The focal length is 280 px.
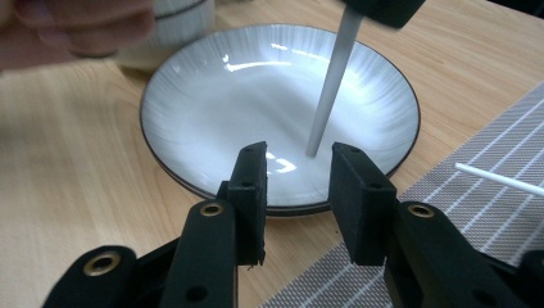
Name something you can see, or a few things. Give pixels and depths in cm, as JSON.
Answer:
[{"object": "plate", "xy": [193, 102], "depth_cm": 21.2}]

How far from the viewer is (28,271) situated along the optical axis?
5.82 inches

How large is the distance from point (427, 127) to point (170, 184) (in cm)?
19.9

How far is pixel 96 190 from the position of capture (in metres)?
0.180

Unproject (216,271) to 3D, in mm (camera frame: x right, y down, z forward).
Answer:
(-10, 22, 52)

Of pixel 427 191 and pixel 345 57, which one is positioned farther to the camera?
pixel 427 191

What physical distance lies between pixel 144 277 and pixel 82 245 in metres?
0.126

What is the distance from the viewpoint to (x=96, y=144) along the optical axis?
205 mm

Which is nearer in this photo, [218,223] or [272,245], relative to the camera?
[218,223]

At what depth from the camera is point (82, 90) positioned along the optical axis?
244 mm

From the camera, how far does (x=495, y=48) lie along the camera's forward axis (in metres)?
0.299

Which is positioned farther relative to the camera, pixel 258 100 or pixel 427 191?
pixel 258 100

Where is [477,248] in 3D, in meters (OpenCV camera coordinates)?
(0.118, 0.054, 0.158)

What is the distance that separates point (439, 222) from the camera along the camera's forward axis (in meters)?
0.064

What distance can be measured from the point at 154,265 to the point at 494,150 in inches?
9.45

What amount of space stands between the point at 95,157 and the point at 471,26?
42.0 cm

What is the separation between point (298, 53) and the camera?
24.4 cm

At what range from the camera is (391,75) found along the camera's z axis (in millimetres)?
202
